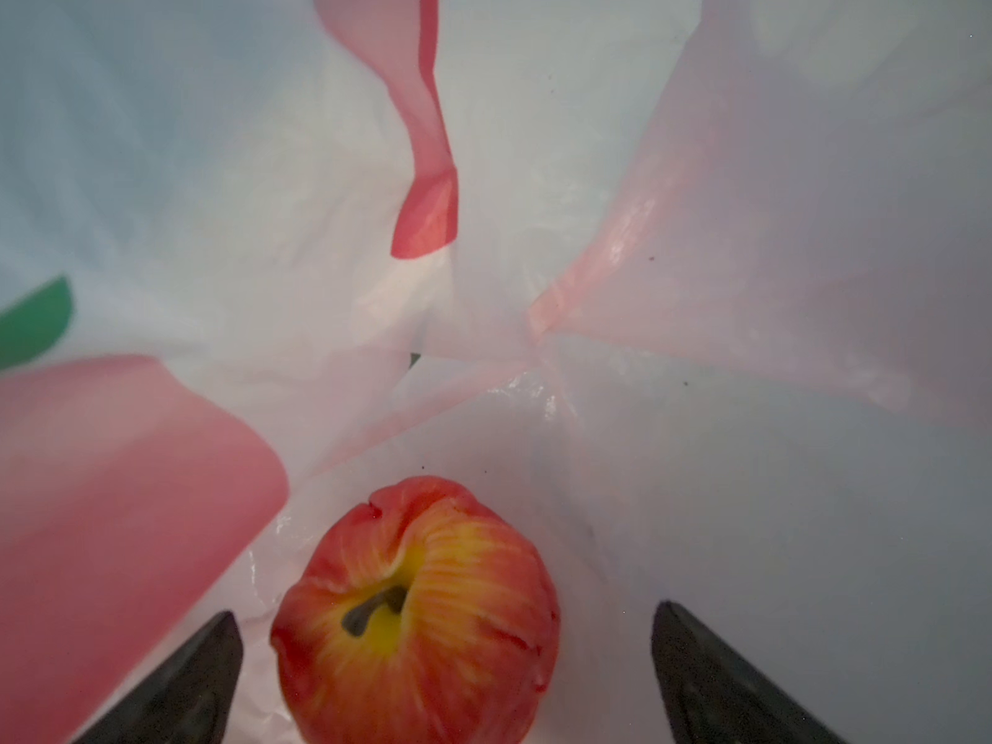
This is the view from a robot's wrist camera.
**Question:** The bag @ (714, 318) right of hand? Write 1 for yes and 0 for no.
**Answer:** 1

**Question:** Imagine the robot picked up the bag @ (714, 318) and placed it at the red apple @ (458, 662). Would it have moved the object closer to the camera or farther from the camera?
**Answer:** closer

**Question:** The red apple @ (458, 662) stays put; if you carried the bag @ (714, 318) there, would you move it right or left across the image?
**Answer:** left

